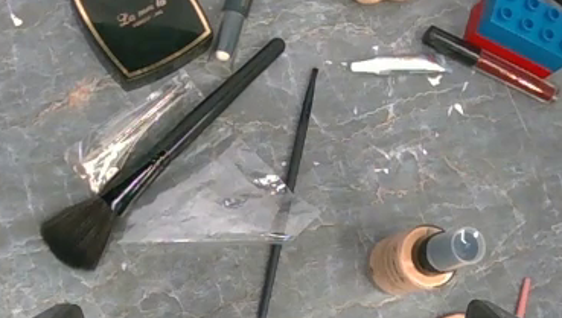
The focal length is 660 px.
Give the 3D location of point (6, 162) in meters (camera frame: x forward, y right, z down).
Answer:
(0.372, -0.155, 0.002)

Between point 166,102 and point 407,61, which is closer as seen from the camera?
point 166,102

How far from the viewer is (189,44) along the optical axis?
40.0 cm

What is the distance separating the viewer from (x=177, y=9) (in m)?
0.403

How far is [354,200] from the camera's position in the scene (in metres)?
0.419

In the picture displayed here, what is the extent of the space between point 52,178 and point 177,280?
92 mm

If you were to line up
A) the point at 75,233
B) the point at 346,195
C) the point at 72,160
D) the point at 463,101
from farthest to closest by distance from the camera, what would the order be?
the point at 463,101
the point at 346,195
the point at 72,160
the point at 75,233

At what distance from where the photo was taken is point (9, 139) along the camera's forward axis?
0.376 metres

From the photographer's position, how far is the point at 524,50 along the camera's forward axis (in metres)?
0.447

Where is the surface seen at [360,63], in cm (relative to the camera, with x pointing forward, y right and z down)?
(43.9, 5.2, -6.1)

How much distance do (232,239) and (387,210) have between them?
0.339 feet

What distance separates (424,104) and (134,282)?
0.224 metres

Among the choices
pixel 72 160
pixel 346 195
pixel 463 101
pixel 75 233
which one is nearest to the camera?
pixel 75 233

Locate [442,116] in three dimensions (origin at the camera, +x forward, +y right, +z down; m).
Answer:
(0.451, 0.109, -0.028)

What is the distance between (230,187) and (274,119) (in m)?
0.053

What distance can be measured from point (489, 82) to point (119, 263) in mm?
280

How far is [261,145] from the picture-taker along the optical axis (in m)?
0.413

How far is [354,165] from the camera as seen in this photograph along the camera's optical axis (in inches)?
16.76

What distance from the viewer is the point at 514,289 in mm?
431

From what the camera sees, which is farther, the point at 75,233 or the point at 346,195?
the point at 346,195

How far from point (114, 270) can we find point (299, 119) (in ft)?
0.483

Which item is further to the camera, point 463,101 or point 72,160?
point 463,101

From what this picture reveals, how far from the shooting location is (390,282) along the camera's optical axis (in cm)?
38.6
